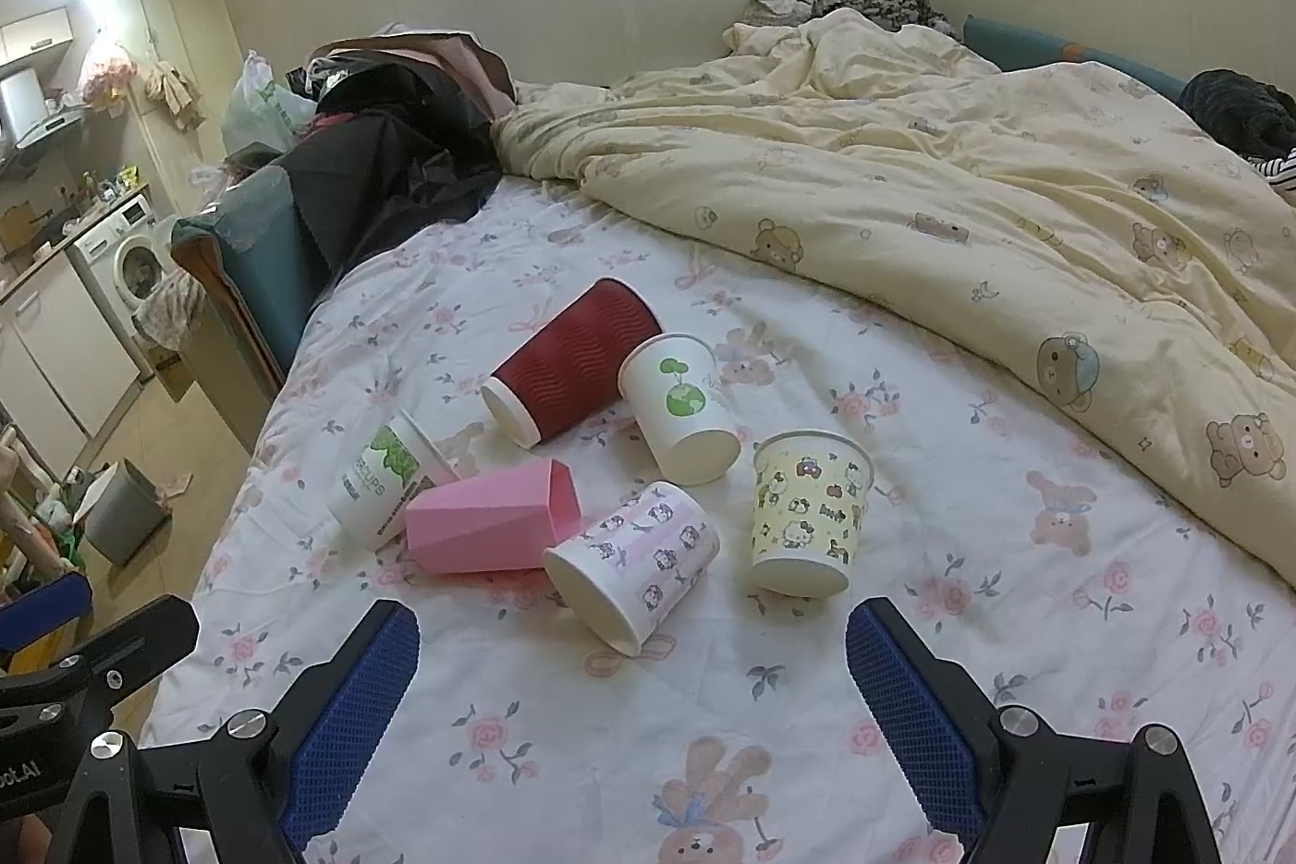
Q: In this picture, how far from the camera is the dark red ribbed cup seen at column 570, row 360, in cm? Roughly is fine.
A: The dark red ribbed cup seen at column 570, row 360 sits about 40cm away.
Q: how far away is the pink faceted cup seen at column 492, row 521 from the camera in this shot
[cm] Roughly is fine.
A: The pink faceted cup seen at column 492, row 521 sits about 31cm away.
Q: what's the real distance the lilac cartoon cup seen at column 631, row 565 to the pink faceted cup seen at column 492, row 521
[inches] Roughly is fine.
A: About 4in, straight-line.
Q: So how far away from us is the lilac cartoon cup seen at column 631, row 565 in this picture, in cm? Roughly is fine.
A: About 26cm from the camera.
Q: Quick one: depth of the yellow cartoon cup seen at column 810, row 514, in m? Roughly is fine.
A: Around 0.27m.
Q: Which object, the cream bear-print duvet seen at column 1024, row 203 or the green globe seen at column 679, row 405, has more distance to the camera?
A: It would be the cream bear-print duvet.
